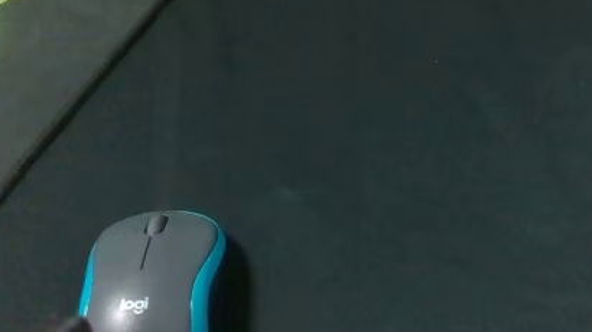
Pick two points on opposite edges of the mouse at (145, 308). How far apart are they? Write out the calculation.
Real size ≈ 5.4 cm
Edges: (81, 298), (208, 319)
Apparent size = √((208 − 81)² + (319 − 298)²) = 129 px
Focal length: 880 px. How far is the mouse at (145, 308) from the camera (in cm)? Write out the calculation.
Distance from the camera = focal length × real size / apparent size = 880 × 5.4 / 129 = 36.8 cm
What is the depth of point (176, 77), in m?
0.496
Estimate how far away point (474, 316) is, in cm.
40.3
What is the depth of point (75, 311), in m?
0.400
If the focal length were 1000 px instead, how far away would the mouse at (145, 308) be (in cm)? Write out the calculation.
Distance from the camera = focal length × real size / apparent size = 1000 × 5.4 / 129 = 41.9 cm
